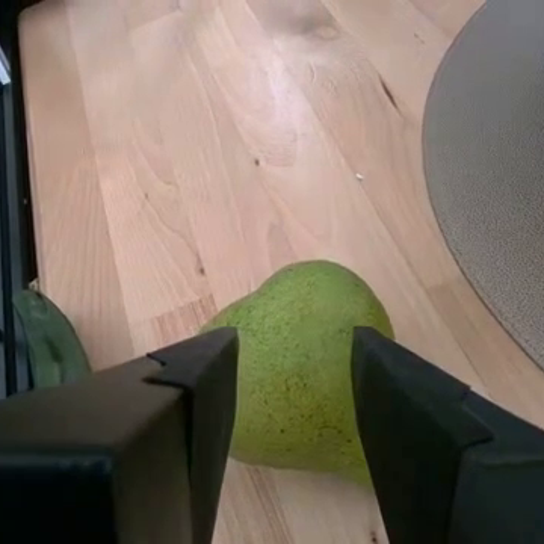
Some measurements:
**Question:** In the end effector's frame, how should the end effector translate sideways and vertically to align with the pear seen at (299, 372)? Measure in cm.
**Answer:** 0.7 cm right / 2.4 cm down.

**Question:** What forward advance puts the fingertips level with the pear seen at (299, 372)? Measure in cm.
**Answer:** Approximately 3.3 cm.

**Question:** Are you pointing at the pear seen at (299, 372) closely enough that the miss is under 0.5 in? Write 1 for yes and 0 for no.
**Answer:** 0

